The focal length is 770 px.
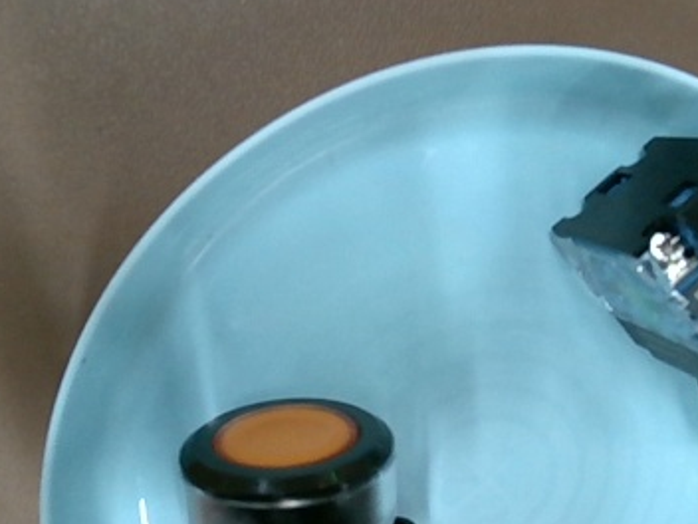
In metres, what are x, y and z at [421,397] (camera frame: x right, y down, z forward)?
(0.015, 0.029, 0.162)

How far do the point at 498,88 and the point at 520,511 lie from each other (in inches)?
3.70

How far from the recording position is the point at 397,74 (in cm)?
13.3

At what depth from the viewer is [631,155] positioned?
155mm

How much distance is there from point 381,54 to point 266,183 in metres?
0.034

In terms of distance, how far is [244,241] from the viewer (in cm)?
14.6

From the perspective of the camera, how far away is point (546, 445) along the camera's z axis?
0.556 feet

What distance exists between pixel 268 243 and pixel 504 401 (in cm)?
6.2

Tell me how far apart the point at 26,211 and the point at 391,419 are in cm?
8.3

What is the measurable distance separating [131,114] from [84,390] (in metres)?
0.051

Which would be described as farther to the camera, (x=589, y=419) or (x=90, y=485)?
(x=589, y=419)

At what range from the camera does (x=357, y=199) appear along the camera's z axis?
0.492ft

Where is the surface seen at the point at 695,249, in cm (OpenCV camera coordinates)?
(5.9, -0.2, 13.1)

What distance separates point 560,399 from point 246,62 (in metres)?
0.096

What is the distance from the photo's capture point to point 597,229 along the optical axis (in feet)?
0.475

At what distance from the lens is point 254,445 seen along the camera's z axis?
0.131m

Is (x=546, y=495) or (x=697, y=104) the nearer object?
(x=697, y=104)

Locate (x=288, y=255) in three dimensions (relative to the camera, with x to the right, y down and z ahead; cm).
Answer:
(-1.2, -0.1, 15.0)

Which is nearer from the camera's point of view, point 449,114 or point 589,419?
point 449,114

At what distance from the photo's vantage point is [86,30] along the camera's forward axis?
141mm

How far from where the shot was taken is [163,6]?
14.2 cm
